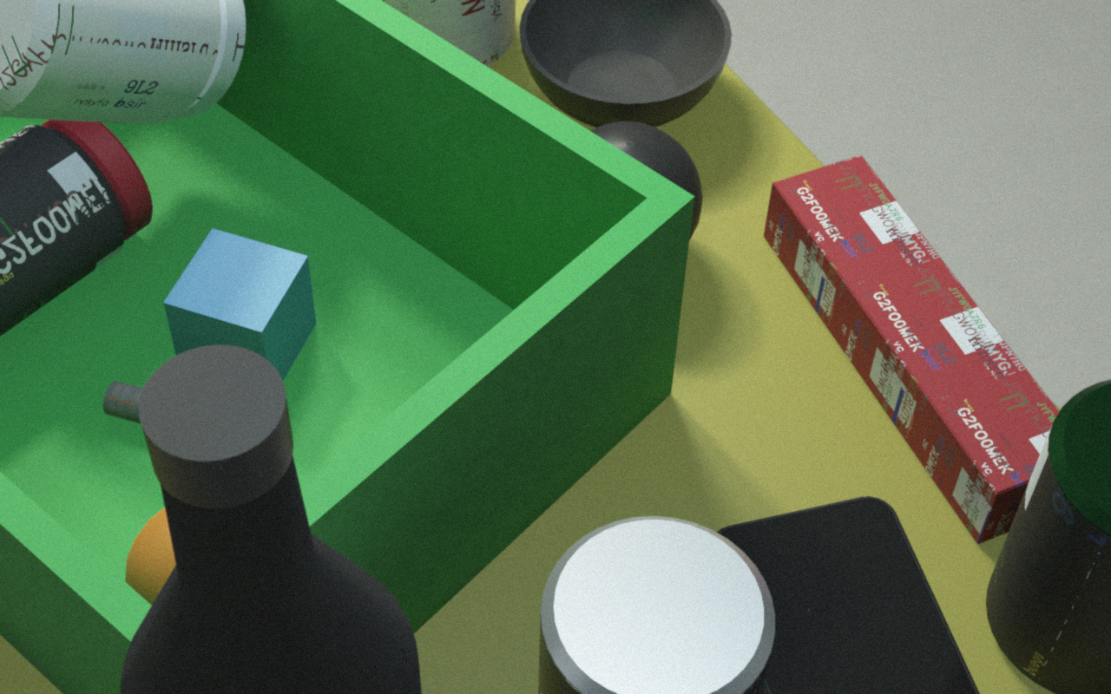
As the crow flies, the jar at pixel x=62, y=210 to the box at pixel x=914, y=338 is 13.9 inches.
The camera is separated from the bowl at pixel x=625, y=56 by 34.4 inches.
By my estimate, point x=1031, y=671 is 25.9 inches from the camera.
From the viewpoint of this photo, point x=676, y=632 is 21.6 inches away.
The distance from the bowl at pixel x=625, y=56 to the cube at pixel x=243, y=299 is 10.2 inches.
The distance between the lens and the box at pixel x=914, y=338 is 28.4 inches.
